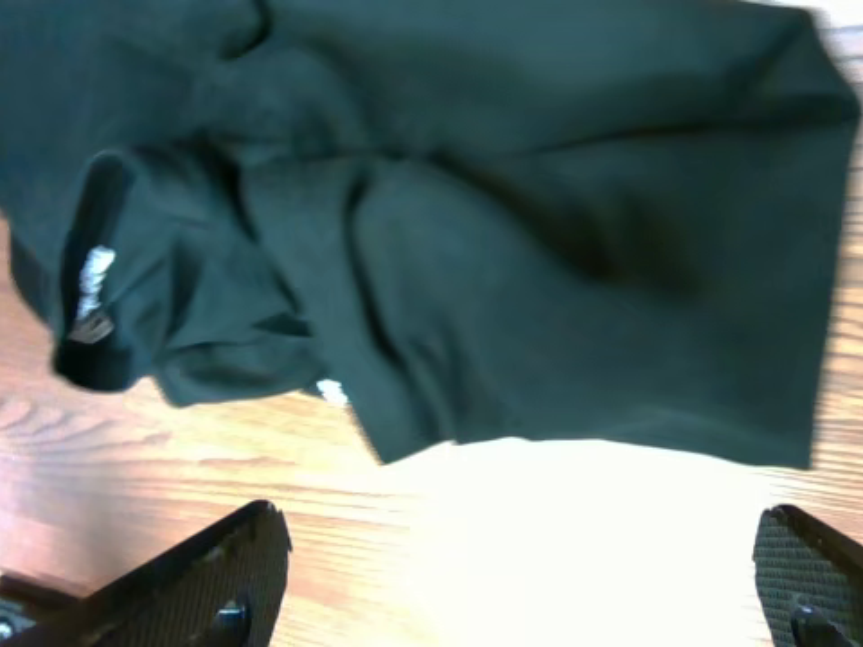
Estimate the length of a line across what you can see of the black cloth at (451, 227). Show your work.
Actual span ~ 33.0 cm
Edges: (9, 220), (840, 235)
Apparent span = sqrt((840 - 9)**2 + (235 - 220)**2) = 831 px
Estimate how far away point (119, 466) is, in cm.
39.6
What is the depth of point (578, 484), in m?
0.29
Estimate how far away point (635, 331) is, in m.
0.20
